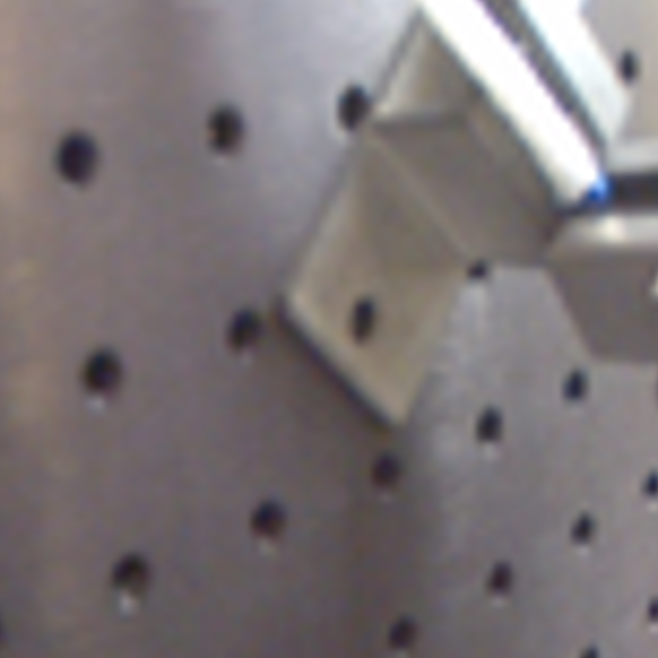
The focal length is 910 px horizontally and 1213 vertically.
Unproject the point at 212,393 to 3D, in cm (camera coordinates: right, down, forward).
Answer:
(-1.8, 0.8, 14.3)

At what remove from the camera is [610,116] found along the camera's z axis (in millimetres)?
150

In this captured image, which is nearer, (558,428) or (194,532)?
(194,532)

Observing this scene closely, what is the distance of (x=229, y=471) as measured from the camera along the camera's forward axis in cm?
14.6

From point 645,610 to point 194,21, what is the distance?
0.480 feet

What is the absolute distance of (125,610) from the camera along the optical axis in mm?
138

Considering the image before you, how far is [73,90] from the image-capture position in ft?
0.420

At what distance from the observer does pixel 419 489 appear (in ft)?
0.546

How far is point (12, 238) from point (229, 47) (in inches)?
1.61

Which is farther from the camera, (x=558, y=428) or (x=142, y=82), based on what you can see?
(x=558, y=428)

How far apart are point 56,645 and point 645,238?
0.096m

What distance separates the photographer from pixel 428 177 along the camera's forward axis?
0.498ft

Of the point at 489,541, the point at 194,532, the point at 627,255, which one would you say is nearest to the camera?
the point at 627,255

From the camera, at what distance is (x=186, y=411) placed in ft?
0.463

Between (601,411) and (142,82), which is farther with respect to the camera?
(601,411)

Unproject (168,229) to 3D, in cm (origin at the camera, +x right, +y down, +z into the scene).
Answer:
(-2.4, -1.1, 13.8)

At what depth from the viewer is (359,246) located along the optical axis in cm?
15.2

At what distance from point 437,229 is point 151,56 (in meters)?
0.056

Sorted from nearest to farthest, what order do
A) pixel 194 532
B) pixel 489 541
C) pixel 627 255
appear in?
1. pixel 627 255
2. pixel 194 532
3. pixel 489 541

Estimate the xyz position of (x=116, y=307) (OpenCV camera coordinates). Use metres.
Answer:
(-0.032, -0.002, 0.134)

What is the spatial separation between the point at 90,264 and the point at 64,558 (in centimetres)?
3.3

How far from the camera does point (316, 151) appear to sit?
0.150 metres

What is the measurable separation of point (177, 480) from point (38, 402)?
0.024m
